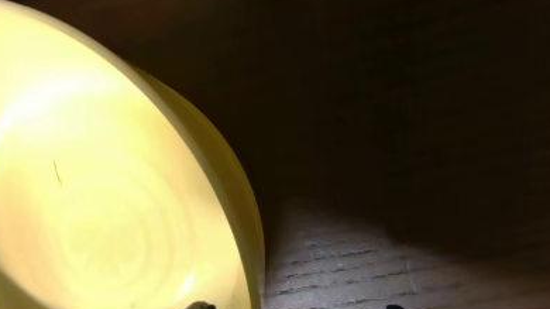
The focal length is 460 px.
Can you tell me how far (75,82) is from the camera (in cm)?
12.4

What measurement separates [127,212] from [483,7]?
0.106 m

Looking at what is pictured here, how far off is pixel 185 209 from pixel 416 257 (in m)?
0.063

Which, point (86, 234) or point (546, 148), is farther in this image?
point (86, 234)

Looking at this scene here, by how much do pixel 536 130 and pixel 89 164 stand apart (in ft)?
0.380

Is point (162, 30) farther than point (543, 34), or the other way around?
point (162, 30)

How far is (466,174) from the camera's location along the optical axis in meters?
0.110

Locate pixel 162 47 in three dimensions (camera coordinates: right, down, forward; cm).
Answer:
(-3.0, -2.8, 12.4)

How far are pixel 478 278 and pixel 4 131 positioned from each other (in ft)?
0.442

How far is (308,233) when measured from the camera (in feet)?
0.400

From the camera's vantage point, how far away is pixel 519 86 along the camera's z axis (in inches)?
4.12

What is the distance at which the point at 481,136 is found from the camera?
4.26 inches

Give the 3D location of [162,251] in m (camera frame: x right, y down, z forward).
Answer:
(-0.032, 0.028, 0.130)

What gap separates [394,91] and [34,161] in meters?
0.101

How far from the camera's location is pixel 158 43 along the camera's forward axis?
0.124m

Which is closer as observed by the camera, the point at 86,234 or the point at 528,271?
the point at 528,271

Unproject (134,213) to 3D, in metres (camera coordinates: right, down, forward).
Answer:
(-0.039, 0.017, 0.130)

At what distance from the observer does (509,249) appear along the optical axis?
0.110 m

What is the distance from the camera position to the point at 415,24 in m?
0.108

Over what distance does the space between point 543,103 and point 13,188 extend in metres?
0.144

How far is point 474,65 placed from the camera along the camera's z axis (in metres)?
0.106
